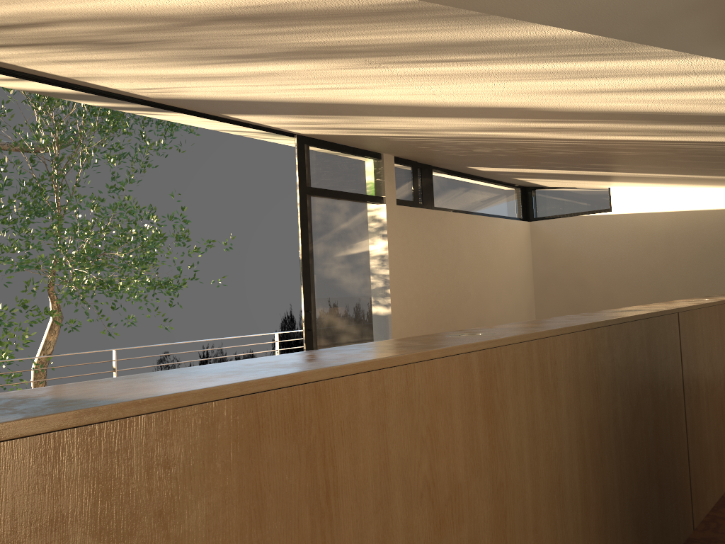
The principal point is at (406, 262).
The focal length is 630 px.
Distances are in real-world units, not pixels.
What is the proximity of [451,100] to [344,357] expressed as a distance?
2.55 m

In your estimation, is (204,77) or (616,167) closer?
(204,77)

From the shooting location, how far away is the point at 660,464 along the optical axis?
245 cm

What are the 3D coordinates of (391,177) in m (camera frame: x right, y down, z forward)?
(-0.15, -0.84, 6.16)

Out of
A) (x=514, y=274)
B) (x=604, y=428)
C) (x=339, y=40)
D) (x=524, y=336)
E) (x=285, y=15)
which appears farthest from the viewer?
(x=514, y=274)

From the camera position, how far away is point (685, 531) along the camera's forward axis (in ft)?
8.67

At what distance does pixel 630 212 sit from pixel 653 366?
18.0 ft

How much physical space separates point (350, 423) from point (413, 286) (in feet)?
17.0

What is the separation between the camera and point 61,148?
807 centimetres

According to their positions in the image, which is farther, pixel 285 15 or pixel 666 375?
pixel 666 375

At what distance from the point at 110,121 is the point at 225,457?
7699 mm

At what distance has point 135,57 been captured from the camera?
10.1 ft

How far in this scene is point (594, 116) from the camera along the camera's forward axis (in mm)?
3667

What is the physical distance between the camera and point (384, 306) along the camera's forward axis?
19.7 feet

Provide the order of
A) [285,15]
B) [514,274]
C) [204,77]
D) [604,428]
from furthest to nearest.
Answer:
[514,274]
[204,77]
[285,15]
[604,428]

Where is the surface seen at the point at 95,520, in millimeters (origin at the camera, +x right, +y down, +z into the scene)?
(-383, 319, 772)

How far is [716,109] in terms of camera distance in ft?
10.7

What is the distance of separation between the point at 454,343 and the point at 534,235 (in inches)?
279

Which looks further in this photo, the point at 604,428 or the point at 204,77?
the point at 204,77

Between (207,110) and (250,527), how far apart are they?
396 centimetres

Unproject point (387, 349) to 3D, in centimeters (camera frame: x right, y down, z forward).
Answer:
(-4, 19, 140)

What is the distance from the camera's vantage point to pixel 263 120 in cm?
470

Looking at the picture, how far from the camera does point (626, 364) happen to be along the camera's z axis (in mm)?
2234
